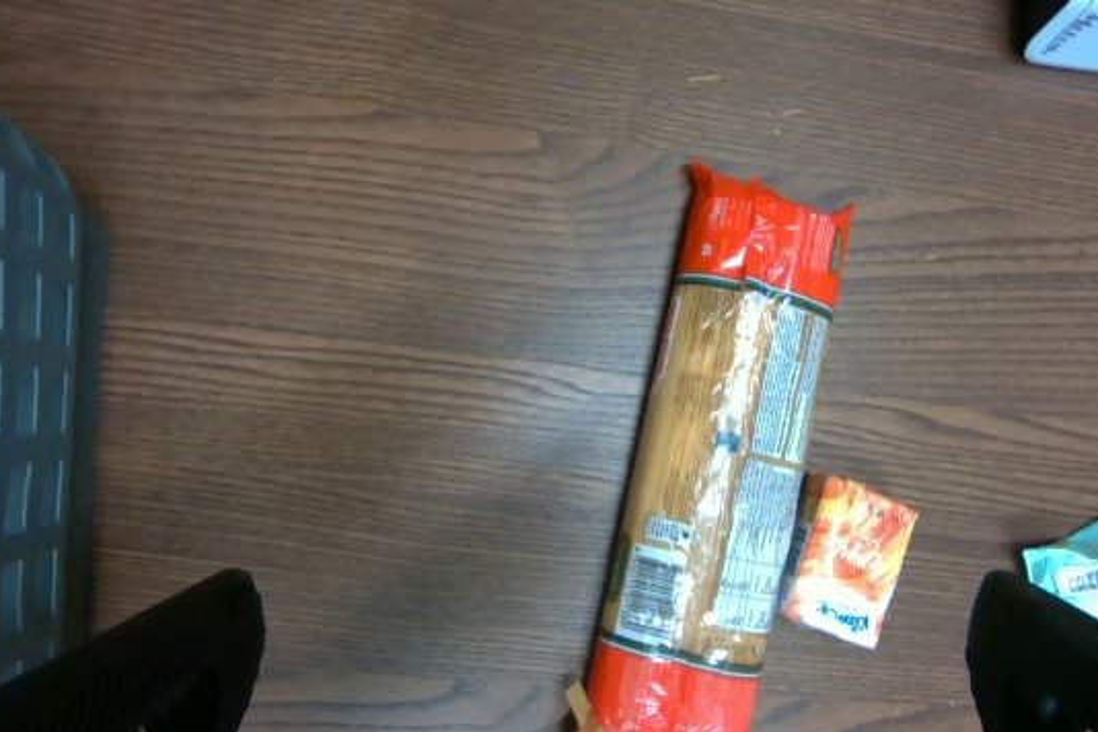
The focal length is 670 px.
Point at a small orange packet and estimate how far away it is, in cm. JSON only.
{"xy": [856, 525], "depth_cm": 33.3}
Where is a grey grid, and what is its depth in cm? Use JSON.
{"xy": [11, 204], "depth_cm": 24.4}
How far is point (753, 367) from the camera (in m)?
0.323
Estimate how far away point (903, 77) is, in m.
0.388
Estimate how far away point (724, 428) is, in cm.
32.0
